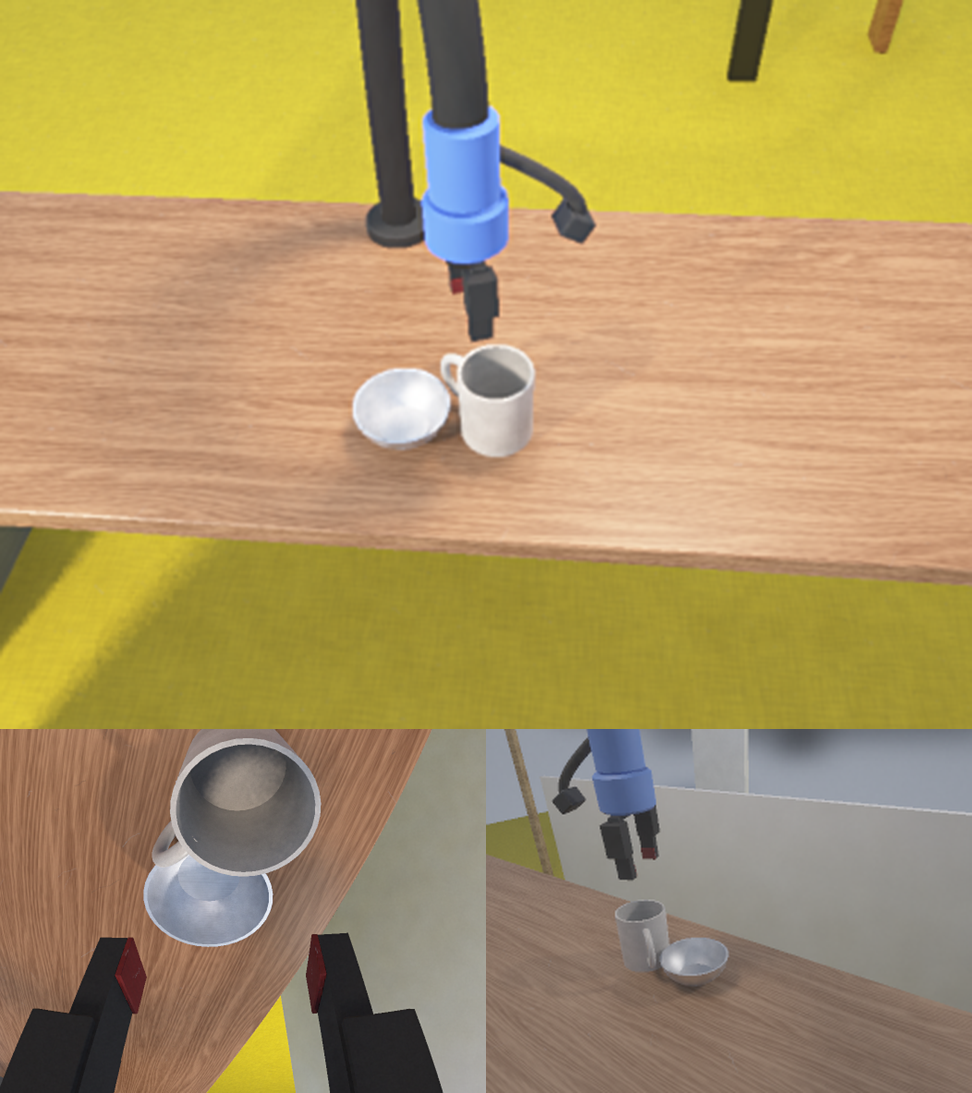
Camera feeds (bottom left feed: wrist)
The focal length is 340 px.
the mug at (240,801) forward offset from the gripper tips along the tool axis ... 6.5 in
